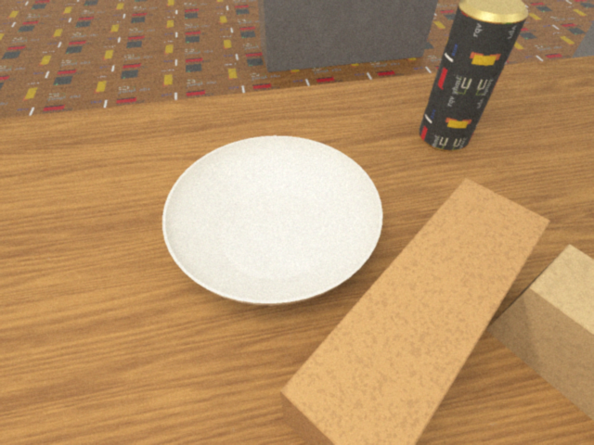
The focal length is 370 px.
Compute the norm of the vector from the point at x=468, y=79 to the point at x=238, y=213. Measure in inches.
9.0
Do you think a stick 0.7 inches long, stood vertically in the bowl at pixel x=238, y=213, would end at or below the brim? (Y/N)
Y
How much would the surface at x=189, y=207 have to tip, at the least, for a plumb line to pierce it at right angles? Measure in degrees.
44
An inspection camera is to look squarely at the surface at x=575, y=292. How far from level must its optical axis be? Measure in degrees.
90
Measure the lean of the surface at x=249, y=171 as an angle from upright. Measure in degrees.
52
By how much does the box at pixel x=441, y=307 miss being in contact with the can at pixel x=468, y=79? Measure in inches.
4.3
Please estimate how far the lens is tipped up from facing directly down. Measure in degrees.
39
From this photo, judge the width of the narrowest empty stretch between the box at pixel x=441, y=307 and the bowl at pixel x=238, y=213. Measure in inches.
0.7
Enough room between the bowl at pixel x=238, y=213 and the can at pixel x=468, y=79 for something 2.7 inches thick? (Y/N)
Y
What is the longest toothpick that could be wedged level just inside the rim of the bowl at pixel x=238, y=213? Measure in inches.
6.3
